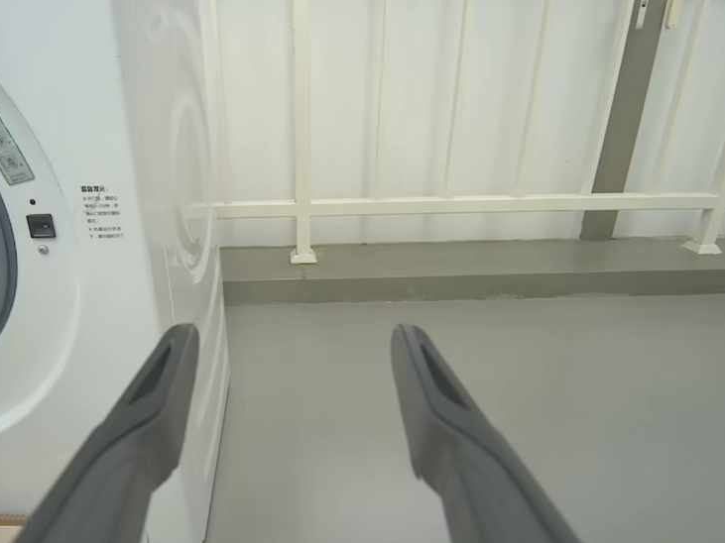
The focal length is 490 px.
The picture puts the white railing seen at x=537, y=200 at a depth of 1.46 metres.
The picture puts the spot at x=572, y=44 at a depth of 1.44 metres.
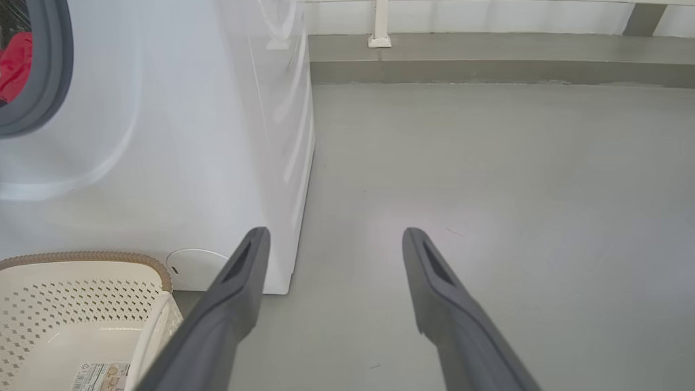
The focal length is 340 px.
The picture puts the spot at x=63, y=254 at a depth of 0.40 metres.
The picture puts the washing machine seen at x=195, y=109 at a depth of 0.28 metres.
